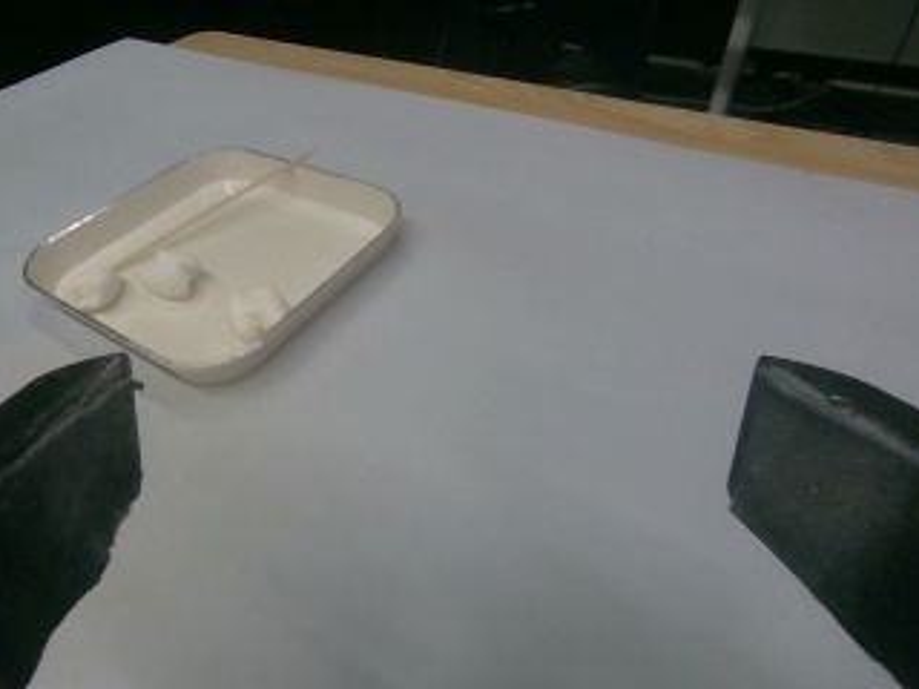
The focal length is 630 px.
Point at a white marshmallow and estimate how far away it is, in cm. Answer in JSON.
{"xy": [257, 308], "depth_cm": 27.5}
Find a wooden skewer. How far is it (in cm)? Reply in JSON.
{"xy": [211, 208], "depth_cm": 36.2}
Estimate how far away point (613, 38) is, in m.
1.733
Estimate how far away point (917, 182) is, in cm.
34.7
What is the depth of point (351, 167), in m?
0.386
